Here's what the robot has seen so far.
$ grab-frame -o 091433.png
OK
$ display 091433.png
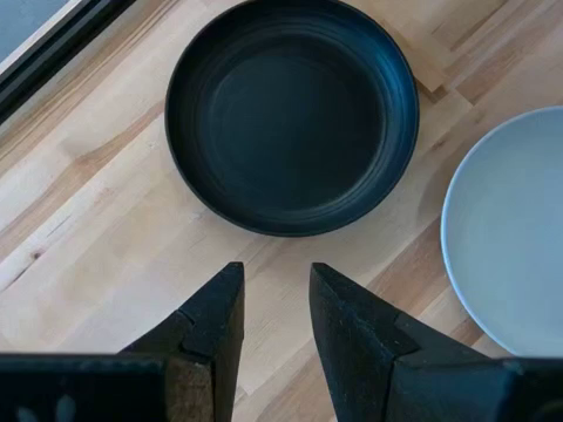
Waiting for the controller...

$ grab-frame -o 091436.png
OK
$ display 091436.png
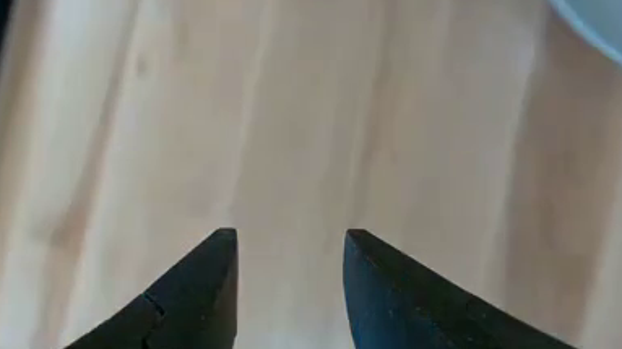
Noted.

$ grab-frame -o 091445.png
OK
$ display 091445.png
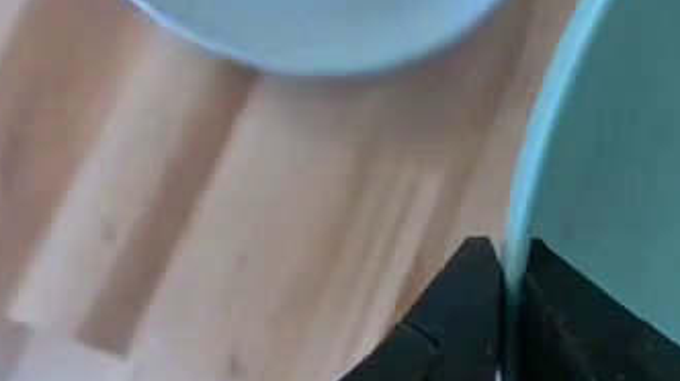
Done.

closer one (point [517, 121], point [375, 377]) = point [375, 377]
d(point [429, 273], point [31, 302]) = 15.0 centimeters
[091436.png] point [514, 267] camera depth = 26.2 centimeters
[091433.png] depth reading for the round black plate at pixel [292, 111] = 31.9 centimeters
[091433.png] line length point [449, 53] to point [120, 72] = 28.5 centimeters
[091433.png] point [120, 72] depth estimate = 32.4 centimeters
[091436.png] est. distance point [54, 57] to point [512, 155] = 27.6 centimeters
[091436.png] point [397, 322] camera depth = 8.1 centimeters
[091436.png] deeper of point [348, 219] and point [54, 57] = point [54, 57]
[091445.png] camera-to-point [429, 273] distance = 28.4 centimeters
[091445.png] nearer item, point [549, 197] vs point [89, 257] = point [549, 197]
